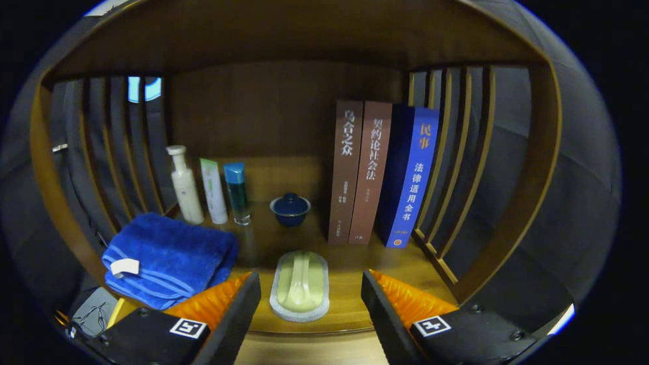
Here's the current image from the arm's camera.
(1) How far is the cream bottle at 184,183 from where the picture was taken?
[1] 34.2cm [2] 19.9cm
Solution: [1] 34.2cm
(2) Depth reading at the point at 209,237?
[1] 19.0cm [2] 37.9cm [3] 26.8cm
Solution: [3] 26.8cm
(3) How far is the point at 251,190 from me, looking through this camera?
[1] 105.2cm [2] 49.1cm
Solution: [2] 49.1cm
(4) Of the teal-capped bottle at 236,192 and the folded blue towel at 169,258, which is a longer way from the camera?
[1] the folded blue towel [2] the teal-capped bottle
Solution: [2] the teal-capped bottle
(5) Is the wooden countertop at 347,304 farther from the camera than the point at 341,32, or is it the other way around?
[1] the wooden countertop at 347,304 [2] the point at 341,32
Solution: [1] the wooden countertop at 347,304
